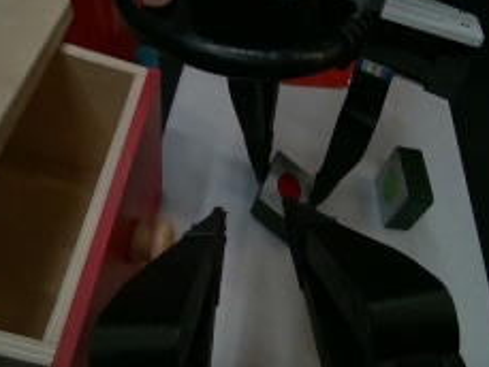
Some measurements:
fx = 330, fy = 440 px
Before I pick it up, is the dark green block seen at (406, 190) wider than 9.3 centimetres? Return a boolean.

false

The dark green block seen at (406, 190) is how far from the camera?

Depth: 23.7 centimetres.

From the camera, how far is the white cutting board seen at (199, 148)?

26.9 centimetres or so.

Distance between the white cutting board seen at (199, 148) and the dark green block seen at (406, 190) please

Just about 15.9 centimetres.

